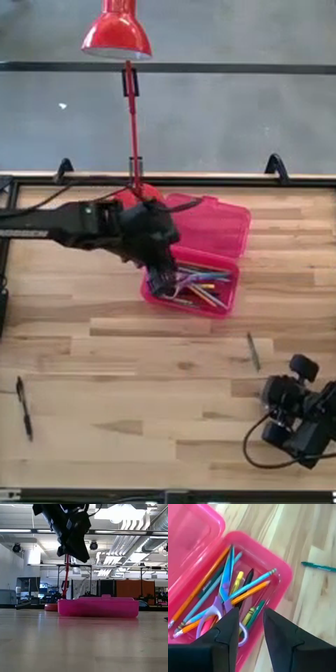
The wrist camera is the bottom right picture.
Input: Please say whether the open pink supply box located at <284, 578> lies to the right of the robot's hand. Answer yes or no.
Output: Yes
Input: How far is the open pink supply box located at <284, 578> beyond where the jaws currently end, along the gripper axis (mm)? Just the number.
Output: 167
